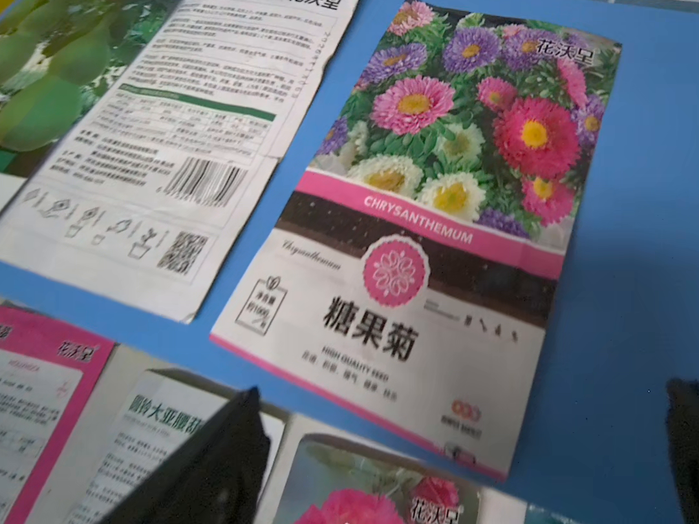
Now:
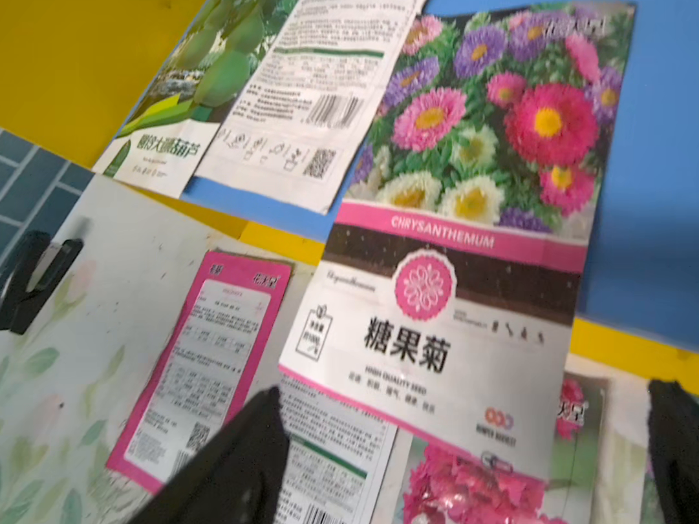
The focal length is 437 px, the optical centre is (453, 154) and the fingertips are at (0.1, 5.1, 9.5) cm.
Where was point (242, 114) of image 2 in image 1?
[67, 170]
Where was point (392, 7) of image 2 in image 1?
[287, 60]
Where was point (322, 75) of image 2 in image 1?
[190, 131]
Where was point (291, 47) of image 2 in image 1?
[146, 87]
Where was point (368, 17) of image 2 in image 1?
[255, 67]
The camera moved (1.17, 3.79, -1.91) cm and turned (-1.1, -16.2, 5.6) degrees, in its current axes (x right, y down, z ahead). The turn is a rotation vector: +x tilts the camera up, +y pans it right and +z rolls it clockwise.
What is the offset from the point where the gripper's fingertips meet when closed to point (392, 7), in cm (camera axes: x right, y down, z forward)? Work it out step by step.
In image 1: (287, 60)
Lens distortion: small
Corrected for the turn = (287, 60) rotated by (1.1, 16.2, -5.6) degrees = (409, 67)
Parallax in y = 67 - 7 = 60 px
Pixels from centre = 67 - 154 = -87 px
Depth = (focal length * move down - pixels from centre * move ahead) / parallax = (437 * 3.79 - (-87) * (-1.91)) / 60 = (1656.23 - 166.17) / 60 = 1490.06 / 60 = 24.8 cm
Right of the camera: about -3.5 cm
Down from the camera: about -7.8 cm
From the fingertips = (right, down, depth) - fingertips = (-3.5, -7.8, 24.8) - (0.1, 5.1, 9.5) = (-3.6, -12.9, 15.3) cm
If I closed now, would that point be between the fingertips? no
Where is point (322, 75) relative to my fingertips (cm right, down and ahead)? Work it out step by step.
In image 1: (190, 131)
Lens distortion: small
Corrected for the turn = (190, 131) rotated by (1.1, 16.2, -5.6) degrees = (336, 143)
Parallax in y = 143 - 75 = 68 px
Pixels from centre = 143 - 154 = -11 px
Depth = (focal length * move down - pixels from centre * move ahead) / parallax = (437 * 3.79 - (-11) * (-1.91)) / 68 = (1656.23 - 21.01) / 68 = 1635.22 / 68 = 24.0 cm
Right of the camera: about -7.3 cm
Down from the camera: about -4.1 cm
From the fingertips = (right, down, depth) - fingertips = (-7.3, -4.1, 24.0) - (0.1, 5.1, 9.5) = (-7.4, -9.2, 14.5) cm
If I closed now, would that point be between the fingertips? no
